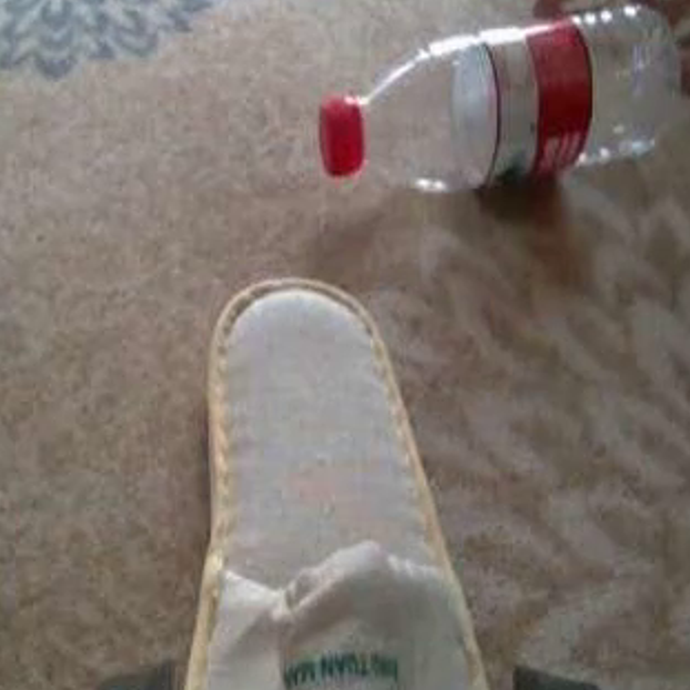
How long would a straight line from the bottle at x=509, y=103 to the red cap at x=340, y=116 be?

90 millimetres

